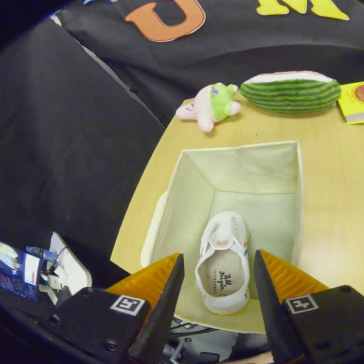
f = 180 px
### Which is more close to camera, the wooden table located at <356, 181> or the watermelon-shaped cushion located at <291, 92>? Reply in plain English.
For the wooden table located at <356, 181> versus the watermelon-shaped cushion located at <291, 92>, closer to the camera is the wooden table.

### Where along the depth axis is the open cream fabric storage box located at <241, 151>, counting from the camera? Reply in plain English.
The open cream fabric storage box located at <241, 151> appears at a camera distance of 25.6 cm.

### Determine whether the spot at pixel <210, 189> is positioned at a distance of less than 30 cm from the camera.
Nope.

